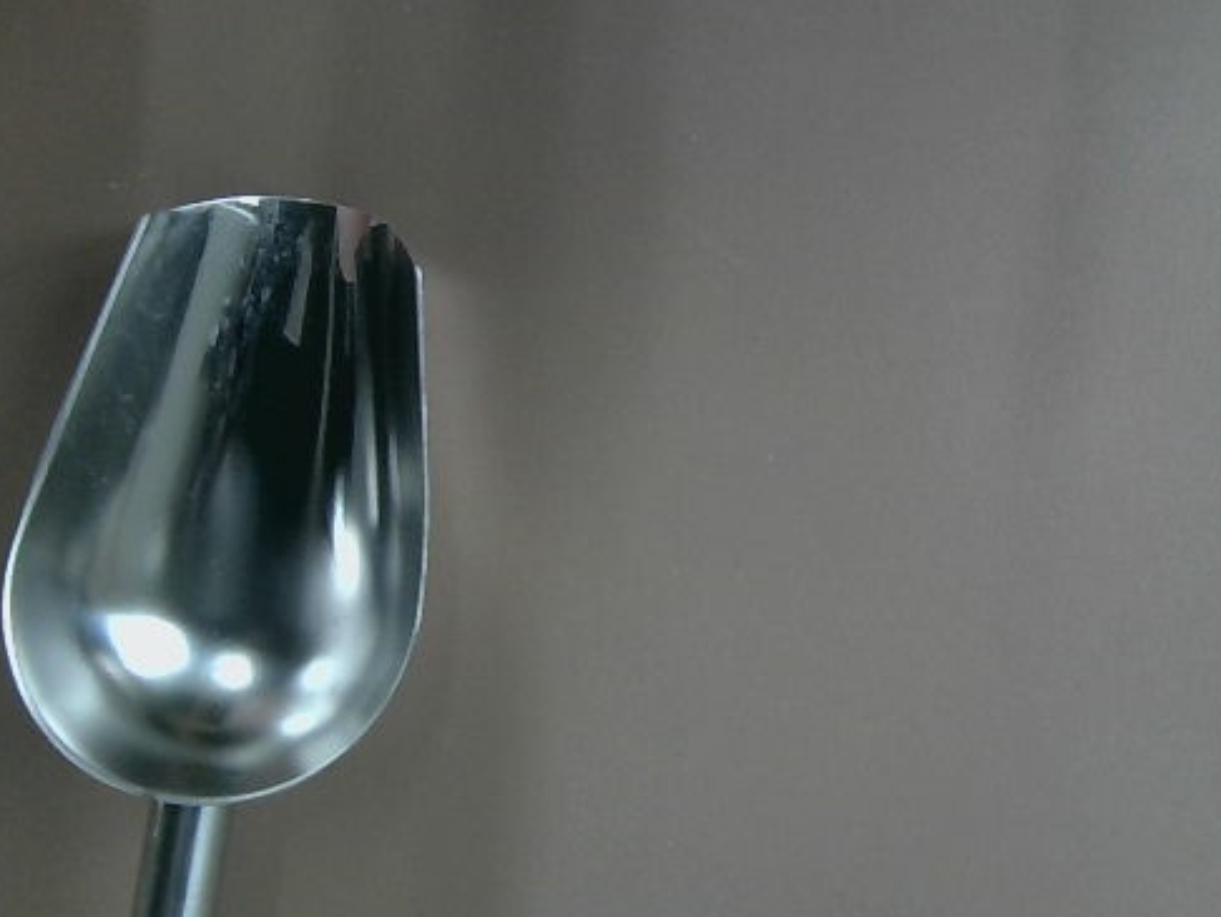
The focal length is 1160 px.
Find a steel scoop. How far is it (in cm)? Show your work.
Location: (212, 589)
Edge pixels: (8, 567), (390, 694)
Span in pixels = √((390 − 8)² + (694 − 567)²) = 403 px
Real span ≈ 9.6 cm
Distance = focal length × real span / span in pixels = 1160 × 9.6 / 403 = 27.6 cm
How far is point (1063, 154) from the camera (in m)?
0.306
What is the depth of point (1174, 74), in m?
0.304
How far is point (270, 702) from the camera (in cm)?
28.2
